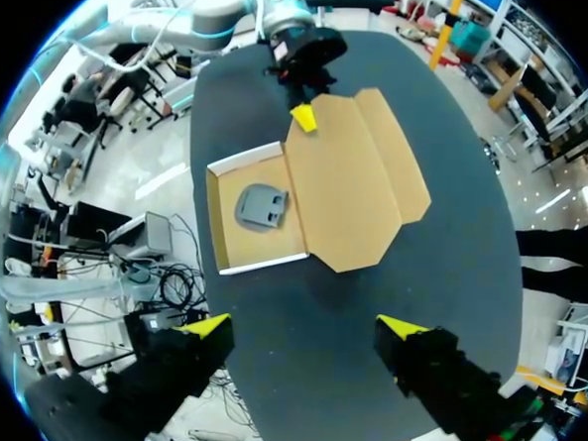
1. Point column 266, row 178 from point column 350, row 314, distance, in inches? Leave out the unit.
11
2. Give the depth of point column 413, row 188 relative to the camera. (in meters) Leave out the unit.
0.24
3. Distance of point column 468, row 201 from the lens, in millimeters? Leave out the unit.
316
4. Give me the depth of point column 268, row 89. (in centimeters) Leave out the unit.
43
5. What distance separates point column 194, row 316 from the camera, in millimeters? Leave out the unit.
967
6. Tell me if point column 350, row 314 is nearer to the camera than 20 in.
yes
